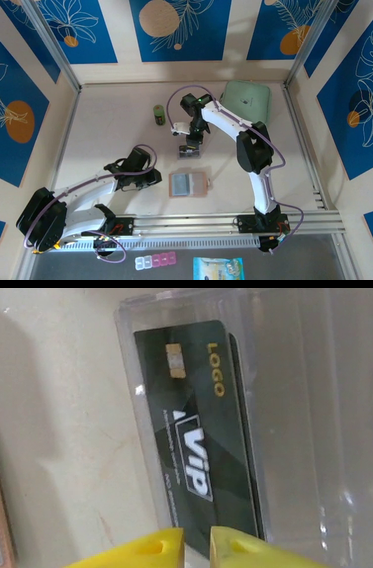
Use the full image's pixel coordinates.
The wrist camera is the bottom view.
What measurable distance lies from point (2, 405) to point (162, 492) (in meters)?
0.080

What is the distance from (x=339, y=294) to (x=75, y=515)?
144 mm

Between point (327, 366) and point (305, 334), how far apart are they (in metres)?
0.015

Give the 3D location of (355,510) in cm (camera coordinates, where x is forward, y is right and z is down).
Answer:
(15.7, 6.8, 3.3)

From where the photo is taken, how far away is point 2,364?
16.5 centimetres

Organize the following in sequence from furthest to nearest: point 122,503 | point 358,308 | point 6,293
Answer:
point 122,503, point 6,293, point 358,308

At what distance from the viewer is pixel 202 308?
0.470 feet

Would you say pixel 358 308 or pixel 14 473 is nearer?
pixel 358 308

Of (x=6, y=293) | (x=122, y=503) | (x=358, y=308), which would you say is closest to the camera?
(x=358, y=308)

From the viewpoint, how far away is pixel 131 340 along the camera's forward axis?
15.2 cm

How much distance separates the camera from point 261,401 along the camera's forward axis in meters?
0.150

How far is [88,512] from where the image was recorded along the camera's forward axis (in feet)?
0.591

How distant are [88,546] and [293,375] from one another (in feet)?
0.399

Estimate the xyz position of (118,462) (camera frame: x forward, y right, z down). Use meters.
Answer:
(0.170, -0.029, 0.015)

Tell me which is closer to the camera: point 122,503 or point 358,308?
point 358,308

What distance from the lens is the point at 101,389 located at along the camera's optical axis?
161 mm

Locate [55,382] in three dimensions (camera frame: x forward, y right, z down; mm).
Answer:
(163, -55, -19)

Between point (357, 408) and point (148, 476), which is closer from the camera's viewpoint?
point (357, 408)

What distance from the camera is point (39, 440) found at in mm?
173

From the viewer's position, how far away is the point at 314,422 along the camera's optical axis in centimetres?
14.9

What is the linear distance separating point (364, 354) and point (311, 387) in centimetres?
2.2

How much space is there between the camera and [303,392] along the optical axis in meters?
0.146

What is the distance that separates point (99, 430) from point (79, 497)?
0.114 feet
